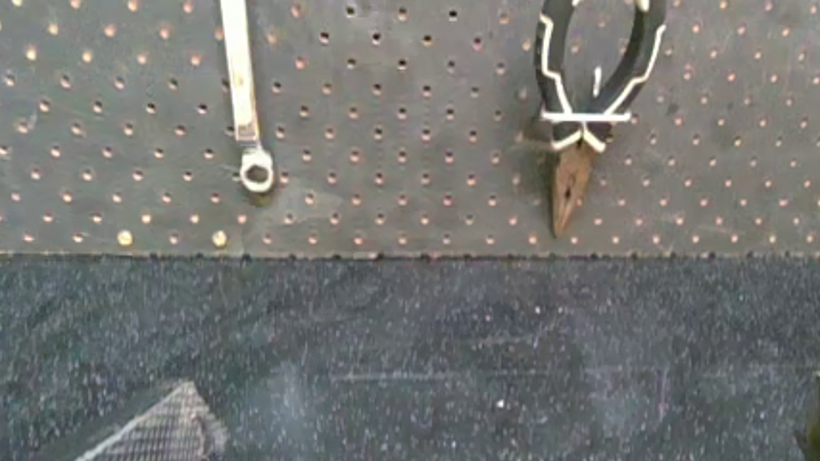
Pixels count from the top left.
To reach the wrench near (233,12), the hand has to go left.
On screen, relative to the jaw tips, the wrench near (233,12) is higher.
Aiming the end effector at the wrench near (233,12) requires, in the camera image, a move up.
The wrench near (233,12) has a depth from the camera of 29.8 centimeters.
